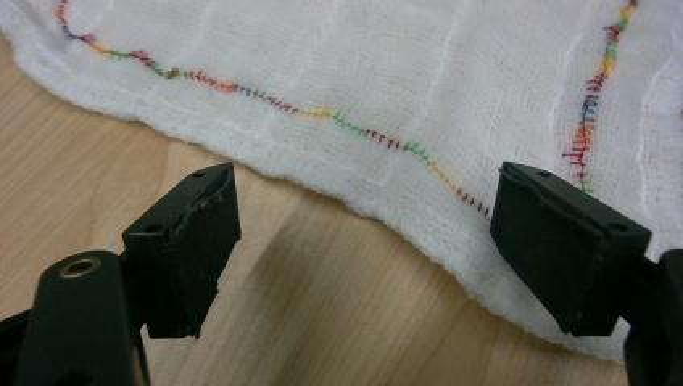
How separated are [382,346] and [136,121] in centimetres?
12.3

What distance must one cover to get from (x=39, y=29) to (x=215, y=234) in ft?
0.508

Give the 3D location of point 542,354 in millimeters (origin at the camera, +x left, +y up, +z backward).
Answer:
(-56, -45, -97)

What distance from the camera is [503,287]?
0.343 ft

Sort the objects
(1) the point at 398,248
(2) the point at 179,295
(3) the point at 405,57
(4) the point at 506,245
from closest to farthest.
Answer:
(2) the point at 179,295 → (4) the point at 506,245 → (1) the point at 398,248 → (3) the point at 405,57

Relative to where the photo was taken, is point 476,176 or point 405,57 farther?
point 405,57

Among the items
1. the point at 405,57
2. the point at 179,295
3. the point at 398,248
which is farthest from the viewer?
the point at 405,57

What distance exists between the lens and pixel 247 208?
119 mm

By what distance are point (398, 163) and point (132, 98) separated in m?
0.109

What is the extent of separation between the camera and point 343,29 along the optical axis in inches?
5.76

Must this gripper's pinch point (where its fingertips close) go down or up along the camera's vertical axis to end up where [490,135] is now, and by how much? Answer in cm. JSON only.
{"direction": "up", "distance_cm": 2.0}

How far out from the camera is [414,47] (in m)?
0.139

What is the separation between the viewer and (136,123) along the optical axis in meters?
0.136

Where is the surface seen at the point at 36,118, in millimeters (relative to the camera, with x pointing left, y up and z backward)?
(123, 30, -139)

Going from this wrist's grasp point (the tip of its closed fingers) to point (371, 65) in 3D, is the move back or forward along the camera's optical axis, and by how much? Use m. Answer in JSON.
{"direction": "forward", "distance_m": 0.024}

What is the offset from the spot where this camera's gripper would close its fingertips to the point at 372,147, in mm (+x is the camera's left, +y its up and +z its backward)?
(-1, 18, -7)

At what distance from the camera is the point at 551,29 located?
0.140m

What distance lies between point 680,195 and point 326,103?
0.121 m

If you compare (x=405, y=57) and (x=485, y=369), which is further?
(x=405, y=57)

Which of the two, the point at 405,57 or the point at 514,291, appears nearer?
the point at 514,291

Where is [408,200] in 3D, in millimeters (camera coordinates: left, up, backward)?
(-20, -2, -106)

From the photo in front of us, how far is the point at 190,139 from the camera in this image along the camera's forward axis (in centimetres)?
13.1

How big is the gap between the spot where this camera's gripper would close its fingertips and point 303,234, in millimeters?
25

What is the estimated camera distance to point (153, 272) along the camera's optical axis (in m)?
0.066

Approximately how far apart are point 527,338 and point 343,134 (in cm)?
8.6

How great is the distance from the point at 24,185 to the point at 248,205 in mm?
86

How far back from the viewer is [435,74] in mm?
131
